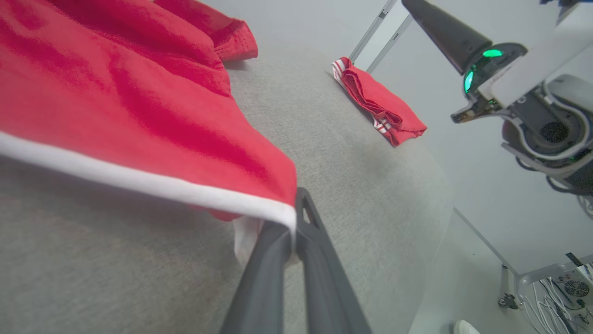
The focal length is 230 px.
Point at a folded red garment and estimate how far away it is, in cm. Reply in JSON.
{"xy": [382, 109], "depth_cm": 34.0}
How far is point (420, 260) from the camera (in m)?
0.230
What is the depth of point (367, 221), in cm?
21.6
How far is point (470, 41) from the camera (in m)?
0.163
